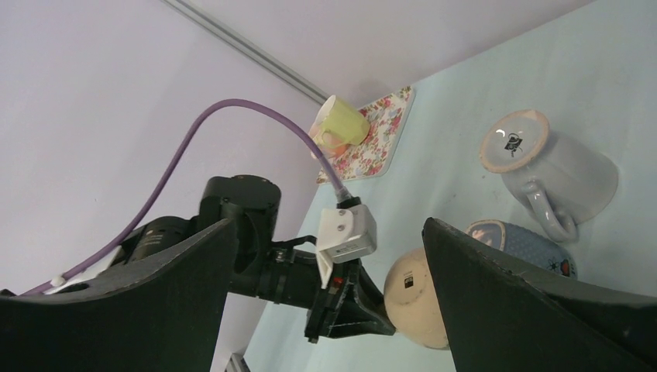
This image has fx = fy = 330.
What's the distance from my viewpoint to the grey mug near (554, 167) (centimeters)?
Somewhere near 28.1cm.
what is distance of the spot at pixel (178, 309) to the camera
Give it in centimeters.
Approximately 9.3cm.
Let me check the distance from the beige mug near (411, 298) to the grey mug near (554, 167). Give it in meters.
Around 0.171m, point to point.
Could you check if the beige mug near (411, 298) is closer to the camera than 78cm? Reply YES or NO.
YES
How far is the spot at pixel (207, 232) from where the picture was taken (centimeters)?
I'd say 12.2cm.
